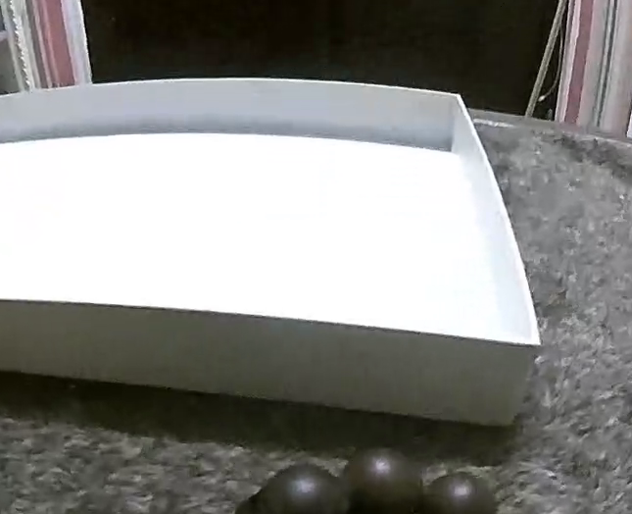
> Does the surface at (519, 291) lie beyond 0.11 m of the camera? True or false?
true
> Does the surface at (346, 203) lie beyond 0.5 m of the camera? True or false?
false
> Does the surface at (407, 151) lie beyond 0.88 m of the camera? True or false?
false
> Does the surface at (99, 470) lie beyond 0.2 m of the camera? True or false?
false
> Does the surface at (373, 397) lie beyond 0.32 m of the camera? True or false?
false
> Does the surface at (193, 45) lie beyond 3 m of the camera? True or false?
false
